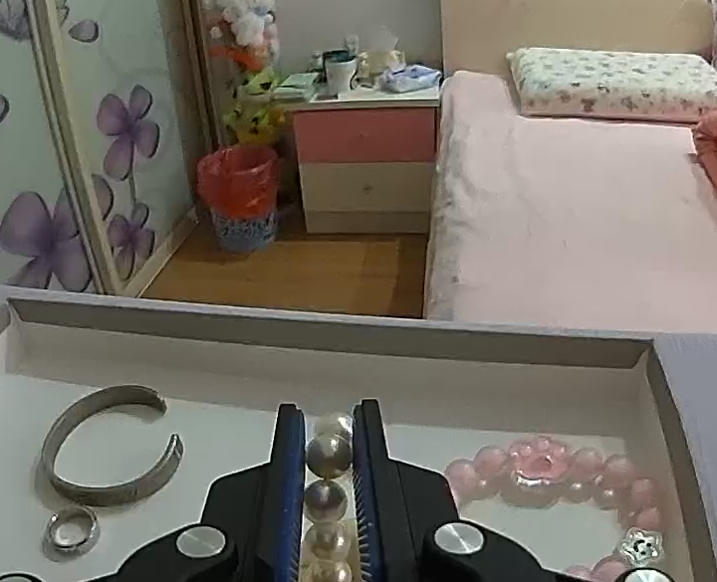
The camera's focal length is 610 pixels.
estimated depth of the point at (x=647, y=447) (centimetres) ... 22
estimated depth of the point at (x=640, y=315) (centimetres) ... 83
estimated depth of the point at (x=214, y=390) (centimetres) ... 28
estimated depth of the point at (x=334, y=47) (centimetres) ... 205
estimated depth of the point at (x=151, y=350) (centimetres) ... 29
estimated depth of the point at (x=161, y=563) (centimetres) ... 7
true distance the point at (x=161, y=563) to the point at (x=640, y=315) (centimetres) ... 88
viewer distance to the point at (x=300, y=26) (centimetres) ... 202
